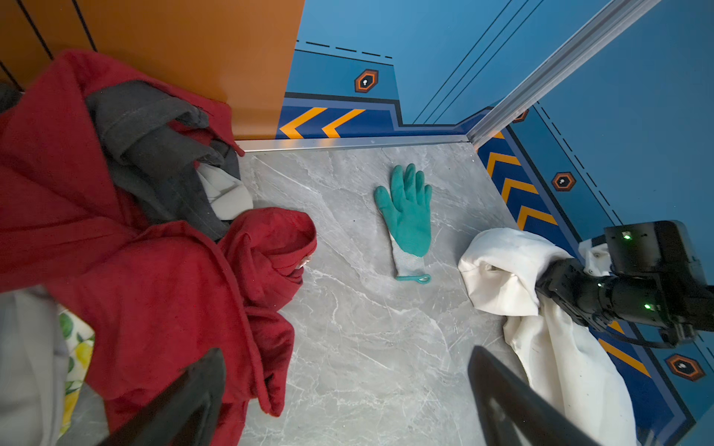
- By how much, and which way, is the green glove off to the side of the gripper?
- 110 mm right.
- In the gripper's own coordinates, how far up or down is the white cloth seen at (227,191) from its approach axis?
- 24 mm down.
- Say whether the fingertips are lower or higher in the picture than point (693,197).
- Lower.
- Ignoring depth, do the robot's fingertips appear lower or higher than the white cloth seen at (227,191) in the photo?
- Lower.
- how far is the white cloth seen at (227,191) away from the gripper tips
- 280 mm.
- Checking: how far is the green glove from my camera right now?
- 467 mm.
